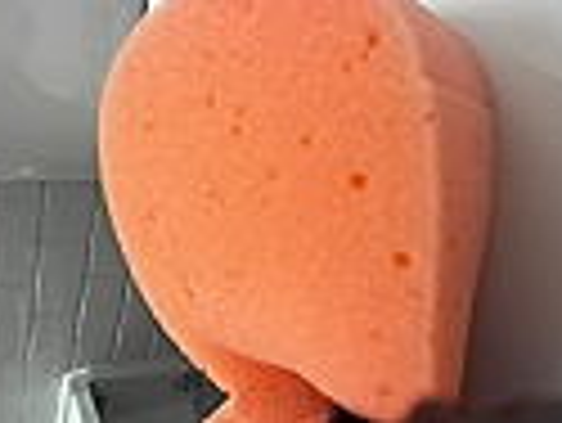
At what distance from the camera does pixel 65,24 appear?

Pixel 65,24 sits about 41.9 cm away.

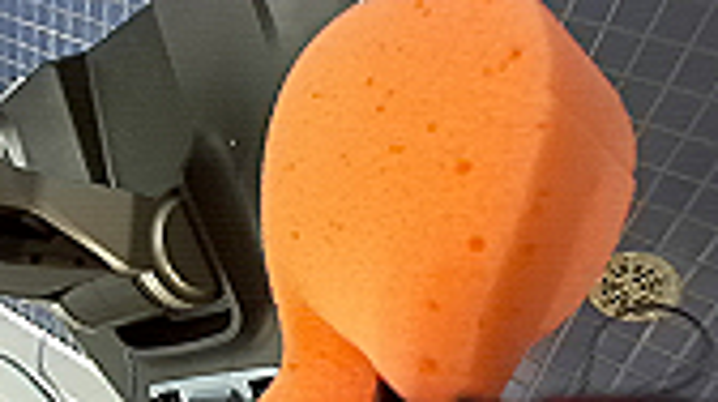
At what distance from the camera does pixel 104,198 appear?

Pixel 104,198 sits about 34.5 cm away.

